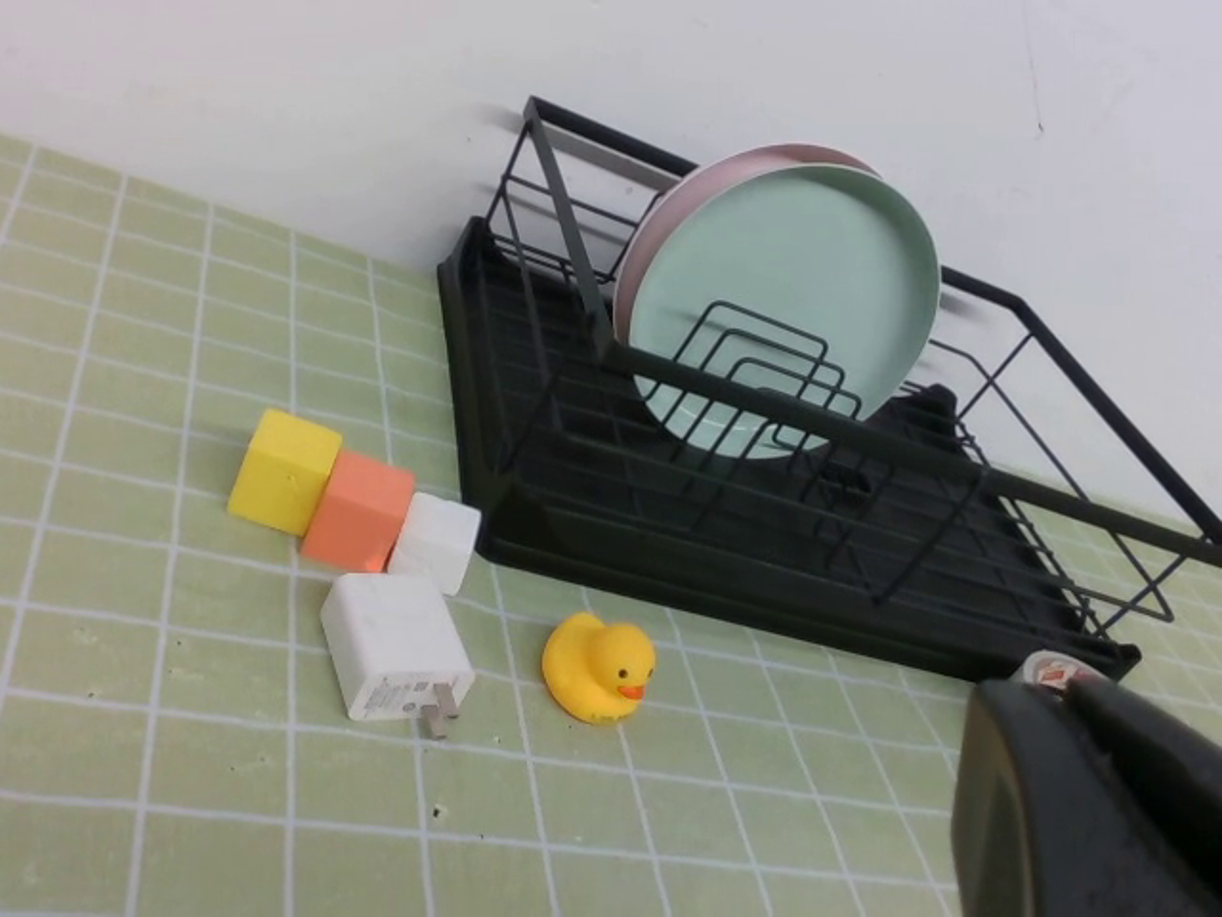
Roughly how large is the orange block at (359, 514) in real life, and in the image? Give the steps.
Physical size ≈ 4.8 cm
Edge pixels: (339, 565), (380, 462)
Size in pixels = √((380 − 339)² + (565 − 462)²) = 111 px
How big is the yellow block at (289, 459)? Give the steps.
Physical size ≈ 4.8 cm
Edge pixels: (264, 524), (304, 421)
Size in pixels = √((304 − 264)² + (524 − 421)²) = 110 px
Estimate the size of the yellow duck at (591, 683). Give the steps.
Physical size ≈ 4.1 cm
Edge pixels: (582, 718), (608, 624)
Size in pixels = √((608 − 582)² + (718 − 624)²) = 98 px
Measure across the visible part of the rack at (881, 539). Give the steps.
Physical size ≈ 50.8 cm
Edge pixels: (441, 298), (1163, 596)
Size in pixels = √((1163 − 441)² + (596 − 298)²) = 781 px
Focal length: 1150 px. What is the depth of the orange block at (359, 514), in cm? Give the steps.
Distance from the camera = focal length × physical size ÷ size in pixels = 1150 × 4.8 ÷ 111 = 49.7 cm
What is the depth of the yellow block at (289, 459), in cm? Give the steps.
Distance from the camera = focal length × physical size ÷ size in pixels = 1150 × 4.8 ÷ 110 = 50.2 cm
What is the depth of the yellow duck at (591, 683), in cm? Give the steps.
Distance from the camera = focal length × physical size ÷ size in pixels = 1150 × 4.1 ÷ 98 = 48.1 cm
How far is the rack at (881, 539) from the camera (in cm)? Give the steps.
Distance from the camera = focal length × physical size ÷ size in pixels = 1150 × 50.8 ÷ 781 = 74.8 cm
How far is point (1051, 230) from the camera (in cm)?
85.0
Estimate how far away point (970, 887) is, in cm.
10.8
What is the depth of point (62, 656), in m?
0.41
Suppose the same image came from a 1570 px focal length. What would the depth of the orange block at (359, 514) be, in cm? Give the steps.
Distance from the camera = focal length × physical size ÷ size in pixels = 1570 × 4.8 ÷ 111 = 67.9 cm
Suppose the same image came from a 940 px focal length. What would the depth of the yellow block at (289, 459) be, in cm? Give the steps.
Distance from the camera = focal length × physical size ÷ size in pixels = 940 × 4.8 ÷ 110 = 41.0 cm
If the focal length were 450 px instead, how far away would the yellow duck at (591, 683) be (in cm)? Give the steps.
Distance from the camera = focal length × physical size ÷ size in pixels = 450 × 4.1 ÷ 98 = 18.8 cm
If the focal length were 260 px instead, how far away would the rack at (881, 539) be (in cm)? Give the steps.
Distance from the camera = focal length × physical size ÷ size in pixels = 260 × 50.8 ÷ 781 = 16.9 cm
